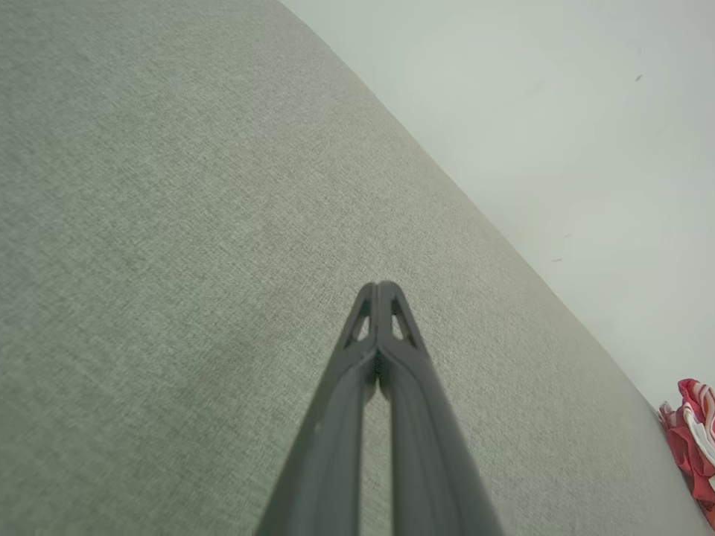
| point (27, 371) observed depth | 11 cm |
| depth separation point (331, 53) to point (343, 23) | 14 cm |
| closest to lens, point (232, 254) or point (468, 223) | Point (232, 254) |
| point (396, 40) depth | 52 cm |
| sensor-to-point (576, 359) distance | 35 cm |
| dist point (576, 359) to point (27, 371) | 41 cm |
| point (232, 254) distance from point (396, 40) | 48 cm |
